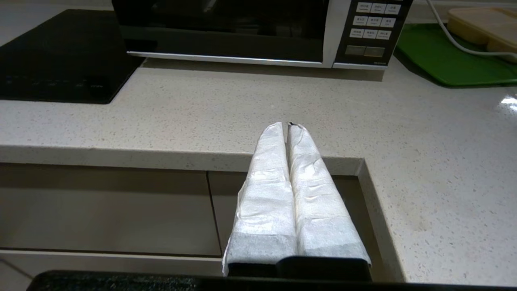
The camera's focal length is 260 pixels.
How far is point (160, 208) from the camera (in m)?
0.470
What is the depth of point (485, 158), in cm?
34.6
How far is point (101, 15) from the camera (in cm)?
70.1
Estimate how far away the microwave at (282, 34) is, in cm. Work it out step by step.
True size ≈ 48.4 cm
Endpoints: (121, 34), (399, 34)
Apparent size = 399 − 121 = 278 px
Distance from the camera = focal length × true size / apparent size = 260 × 48.4 / 278 = 45.3 cm
